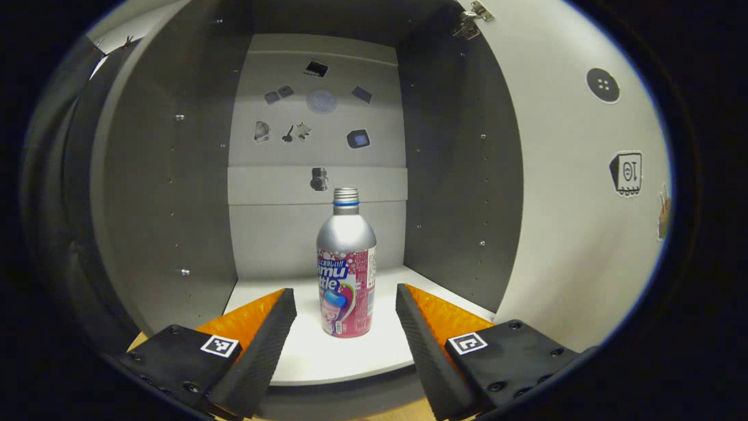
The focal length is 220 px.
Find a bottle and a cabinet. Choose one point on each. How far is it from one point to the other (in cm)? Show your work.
Bottle: at (345, 271), depth ≈ 20.1 cm
Cabinet: at (180, 148), depth ≈ 18.1 cm
Offset across the image ≈ 22.5 cm
Depth offset = 20.1 − 18.1 = 2.0 cm
Distance = √(offset across the image² + depth offset²) = √(22.5² + 2.0²) = 22.6 cm
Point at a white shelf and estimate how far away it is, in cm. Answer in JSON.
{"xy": [344, 353], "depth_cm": 18.2}
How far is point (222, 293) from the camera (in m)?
0.274
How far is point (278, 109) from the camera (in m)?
0.402
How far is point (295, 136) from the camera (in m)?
0.413
